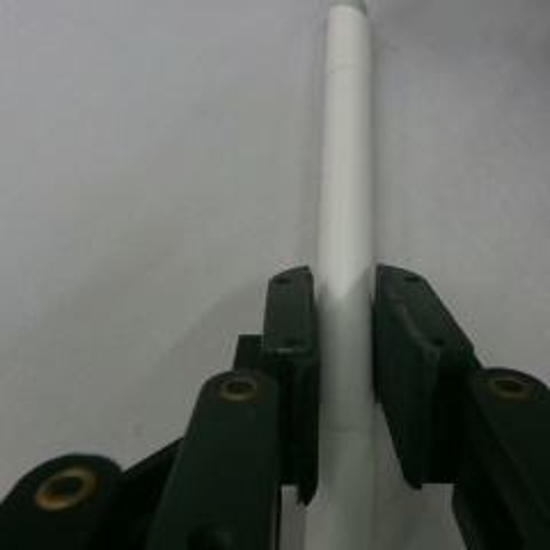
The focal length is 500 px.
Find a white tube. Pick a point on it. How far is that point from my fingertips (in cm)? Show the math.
Where the fingertips would meet: at (344, 308), depth ≈ 11.4 cm
White tube: at (340, 507), depth ≈ 7.9 cm
Ahead = object depth - fingertip depth = 7.9 - 11.4 = -3.5 cm
Right of the fingertips ≈ -0.4 cm
Down from the fingertips ≈ 2.9 cm
Straight-line distance = sqrt(ahead^2 + right^2 + down^2) = sqrt((-3.5)^2 + (-0.4)^2 + 2.9^2) = 4.6 cm
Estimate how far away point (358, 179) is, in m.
0.104
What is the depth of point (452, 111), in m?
0.140
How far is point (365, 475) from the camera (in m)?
0.081
